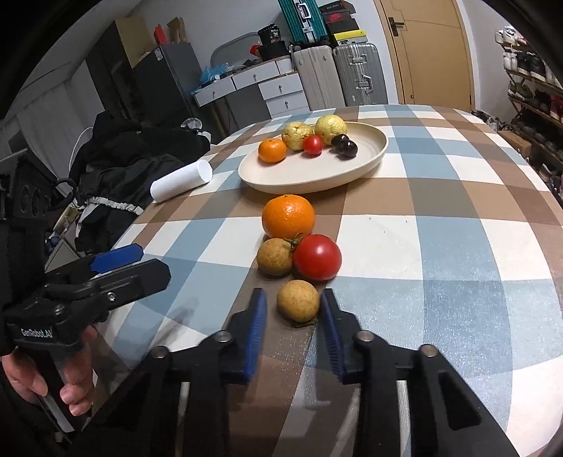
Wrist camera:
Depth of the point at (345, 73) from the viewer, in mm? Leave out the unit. 1395
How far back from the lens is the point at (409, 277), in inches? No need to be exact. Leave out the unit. 5
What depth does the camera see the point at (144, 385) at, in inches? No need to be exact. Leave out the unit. 2
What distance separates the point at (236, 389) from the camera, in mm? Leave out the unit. 115
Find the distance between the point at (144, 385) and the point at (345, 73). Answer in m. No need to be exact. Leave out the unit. 2.09
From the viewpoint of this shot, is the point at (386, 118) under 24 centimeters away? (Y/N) N.
